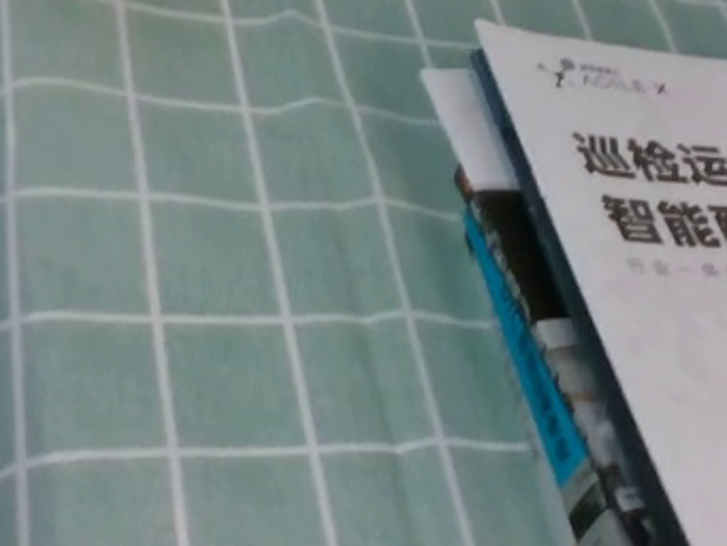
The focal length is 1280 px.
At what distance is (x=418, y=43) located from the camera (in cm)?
41.8

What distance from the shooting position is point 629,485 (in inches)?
10.80

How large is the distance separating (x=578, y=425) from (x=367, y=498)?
0.052 metres

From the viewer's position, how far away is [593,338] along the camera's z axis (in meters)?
0.291

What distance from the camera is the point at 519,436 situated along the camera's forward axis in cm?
32.3

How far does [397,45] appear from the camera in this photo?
1.358 ft

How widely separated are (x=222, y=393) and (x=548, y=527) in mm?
85

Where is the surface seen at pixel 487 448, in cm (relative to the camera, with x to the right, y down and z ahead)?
(3.1, 4.4, 31.8)

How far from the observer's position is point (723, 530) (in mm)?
263

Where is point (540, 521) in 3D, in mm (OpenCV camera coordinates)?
(43, 60, 309)

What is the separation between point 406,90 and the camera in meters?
0.401

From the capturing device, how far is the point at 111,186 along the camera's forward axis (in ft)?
1.119

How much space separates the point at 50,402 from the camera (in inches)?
11.61

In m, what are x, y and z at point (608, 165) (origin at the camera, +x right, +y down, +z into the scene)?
(0.063, -0.028, 0.328)

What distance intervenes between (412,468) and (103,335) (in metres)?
0.080

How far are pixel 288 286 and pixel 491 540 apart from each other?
0.279 ft

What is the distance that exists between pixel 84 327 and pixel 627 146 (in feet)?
0.478

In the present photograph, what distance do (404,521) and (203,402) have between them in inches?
2.17
